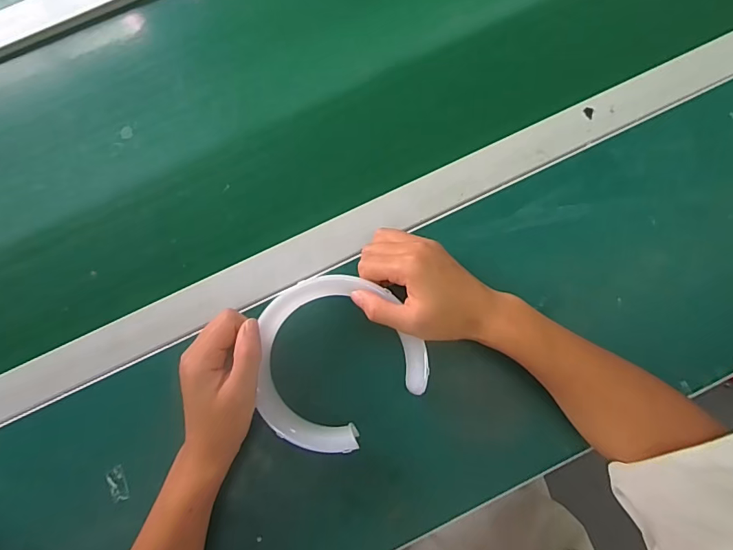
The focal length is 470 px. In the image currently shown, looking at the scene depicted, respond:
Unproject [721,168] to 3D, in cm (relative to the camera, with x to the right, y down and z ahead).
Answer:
(33.9, -10.1, 44.5)

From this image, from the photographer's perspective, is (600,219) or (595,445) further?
(600,219)

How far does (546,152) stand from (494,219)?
83 mm

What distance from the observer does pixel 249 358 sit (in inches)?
14.21

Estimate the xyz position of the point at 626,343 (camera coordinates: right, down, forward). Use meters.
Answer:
(0.238, 0.063, 0.428)

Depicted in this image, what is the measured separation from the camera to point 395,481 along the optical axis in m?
0.422

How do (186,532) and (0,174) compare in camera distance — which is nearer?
(186,532)

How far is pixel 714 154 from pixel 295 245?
0.410 meters

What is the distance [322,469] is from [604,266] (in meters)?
0.324

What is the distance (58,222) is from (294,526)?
0.360 m

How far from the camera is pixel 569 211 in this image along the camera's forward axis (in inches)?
17.55

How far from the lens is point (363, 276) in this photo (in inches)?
15.40

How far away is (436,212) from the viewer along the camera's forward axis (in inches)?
17.45

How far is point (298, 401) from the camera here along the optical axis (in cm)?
42.3

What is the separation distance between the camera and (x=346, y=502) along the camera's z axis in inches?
16.60

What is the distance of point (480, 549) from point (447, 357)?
0.201m

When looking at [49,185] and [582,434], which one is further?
[49,185]

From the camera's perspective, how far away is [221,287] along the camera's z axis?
0.431 meters

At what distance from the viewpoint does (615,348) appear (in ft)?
1.410

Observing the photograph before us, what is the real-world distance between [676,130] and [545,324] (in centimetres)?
24.8

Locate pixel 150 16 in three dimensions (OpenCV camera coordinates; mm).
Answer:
(-220, -265, 477)
